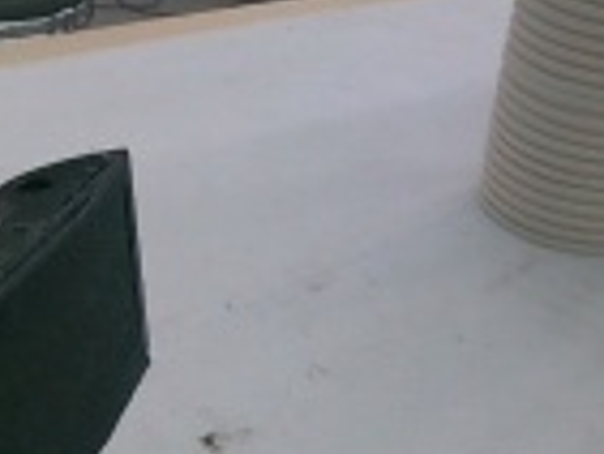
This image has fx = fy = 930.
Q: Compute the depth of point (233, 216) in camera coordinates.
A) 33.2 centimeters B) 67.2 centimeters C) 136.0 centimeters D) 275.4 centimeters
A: A)
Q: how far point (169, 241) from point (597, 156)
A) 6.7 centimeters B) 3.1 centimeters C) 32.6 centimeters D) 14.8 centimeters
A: D)
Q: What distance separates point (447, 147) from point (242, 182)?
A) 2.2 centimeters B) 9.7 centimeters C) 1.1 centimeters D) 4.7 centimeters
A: B)
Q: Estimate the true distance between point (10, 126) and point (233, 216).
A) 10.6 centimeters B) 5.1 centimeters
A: A)
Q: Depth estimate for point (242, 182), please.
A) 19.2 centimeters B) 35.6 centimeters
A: B)
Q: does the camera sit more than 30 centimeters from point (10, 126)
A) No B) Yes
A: B)
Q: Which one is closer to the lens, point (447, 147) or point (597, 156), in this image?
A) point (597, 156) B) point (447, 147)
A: A)
